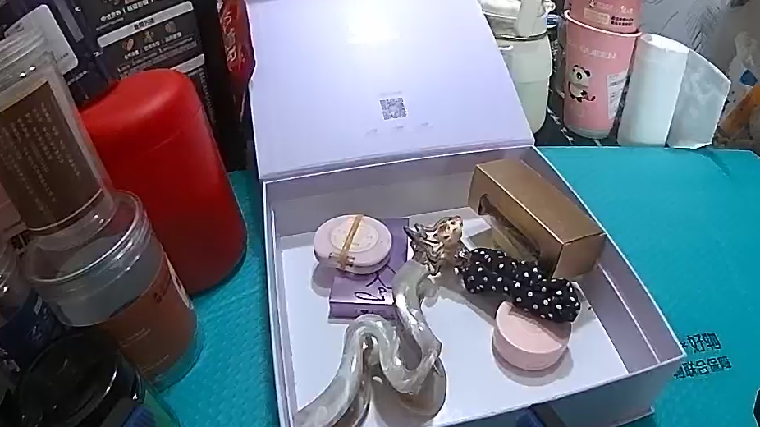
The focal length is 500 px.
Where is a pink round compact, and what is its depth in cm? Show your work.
Position in the image: (530, 342)
Endpoints: (517, 368), (536, 317)
Size in pixels = sqrt((536 - 517)^2 + (368 - 317)^2) = 54 px
Physical size ≈ 3.3 cm
Distance from the camera = focal length * physical size / size in pixels = 500 * 3.3 / 54 = 30.6 cm
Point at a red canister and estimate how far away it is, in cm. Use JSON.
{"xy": [152, 135], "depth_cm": 29.0}
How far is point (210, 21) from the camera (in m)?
0.391
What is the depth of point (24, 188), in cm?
22.9
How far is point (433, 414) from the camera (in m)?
0.280
